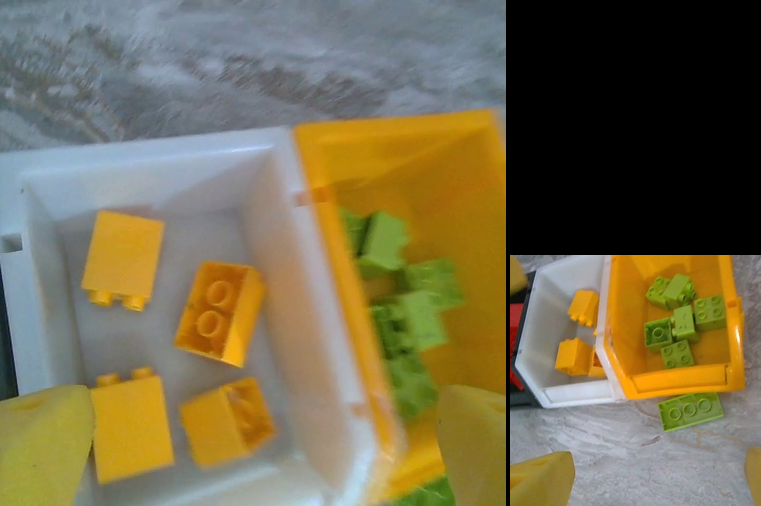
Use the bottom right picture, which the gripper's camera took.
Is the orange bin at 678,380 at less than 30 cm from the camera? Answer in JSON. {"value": true}
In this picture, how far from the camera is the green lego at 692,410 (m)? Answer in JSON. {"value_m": 0.224}
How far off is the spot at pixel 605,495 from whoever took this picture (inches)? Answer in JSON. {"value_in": 9.9}
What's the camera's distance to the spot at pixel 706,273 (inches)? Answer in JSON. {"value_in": 10.6}
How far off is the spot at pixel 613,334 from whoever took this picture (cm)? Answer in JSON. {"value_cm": 21.0}
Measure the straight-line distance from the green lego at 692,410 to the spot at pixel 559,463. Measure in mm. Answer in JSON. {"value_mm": 164}
